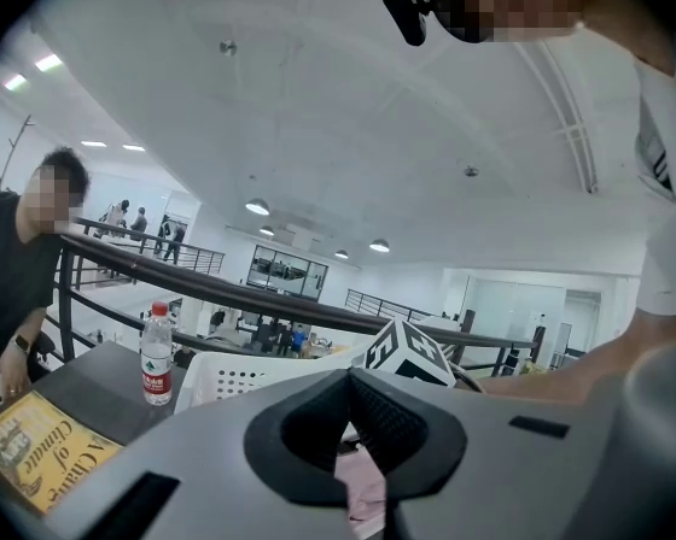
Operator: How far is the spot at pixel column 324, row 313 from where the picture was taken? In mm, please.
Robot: Roughly 623 millimetres
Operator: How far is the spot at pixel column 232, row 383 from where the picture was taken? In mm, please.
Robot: Roughly 228 millimetres
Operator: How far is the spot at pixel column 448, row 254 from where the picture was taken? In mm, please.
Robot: Roughly 3601 millimetres
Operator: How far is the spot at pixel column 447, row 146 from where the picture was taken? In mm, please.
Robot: Roughly 2110 millimetres
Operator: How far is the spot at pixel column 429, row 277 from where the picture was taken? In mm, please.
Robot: Roughly 4378 millimetres
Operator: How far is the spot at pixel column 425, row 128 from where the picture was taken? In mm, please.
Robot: Roughly 1978 millimetres
